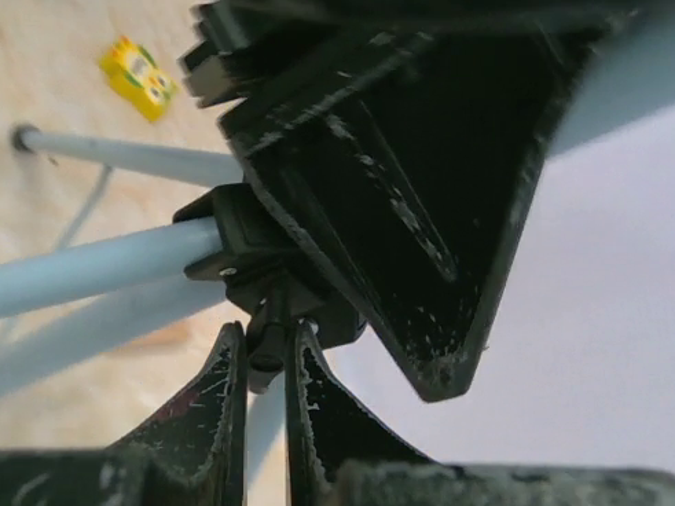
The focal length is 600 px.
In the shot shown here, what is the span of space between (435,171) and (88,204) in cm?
37.8

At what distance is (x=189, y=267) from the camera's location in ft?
0.457

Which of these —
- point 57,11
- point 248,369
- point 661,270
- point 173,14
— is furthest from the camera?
point 173,14

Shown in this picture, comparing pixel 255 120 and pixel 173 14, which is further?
pixel 173 14

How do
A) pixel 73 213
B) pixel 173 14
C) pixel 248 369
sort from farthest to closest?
pixel 173 14 > pixel 73 213 > pixel 248 369

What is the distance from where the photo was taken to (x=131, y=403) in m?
0.403

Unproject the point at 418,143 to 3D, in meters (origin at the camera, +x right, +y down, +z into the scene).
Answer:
(0.016, -0.021, 0.118)

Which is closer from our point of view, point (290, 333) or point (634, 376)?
point (290, 333)

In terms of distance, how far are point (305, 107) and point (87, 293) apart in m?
0.071

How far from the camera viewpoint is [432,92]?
0.369ft

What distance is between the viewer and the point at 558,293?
0.566 metres

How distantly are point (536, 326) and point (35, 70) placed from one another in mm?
487

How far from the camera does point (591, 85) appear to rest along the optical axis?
4.62 inches

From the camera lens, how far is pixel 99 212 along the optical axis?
0.442m

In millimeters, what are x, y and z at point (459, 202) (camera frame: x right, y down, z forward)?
(24, -10, 122)

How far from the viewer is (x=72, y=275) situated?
0.442ft

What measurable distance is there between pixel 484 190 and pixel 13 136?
38.9cm

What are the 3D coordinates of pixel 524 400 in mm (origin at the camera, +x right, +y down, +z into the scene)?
(176, 141, 581)

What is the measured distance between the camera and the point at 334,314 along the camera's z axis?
0.500 ft

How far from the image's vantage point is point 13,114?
40.7 cm

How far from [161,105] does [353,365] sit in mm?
340

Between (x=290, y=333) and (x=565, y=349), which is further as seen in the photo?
(x=565, y=349)

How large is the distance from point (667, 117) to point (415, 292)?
488 millimetres
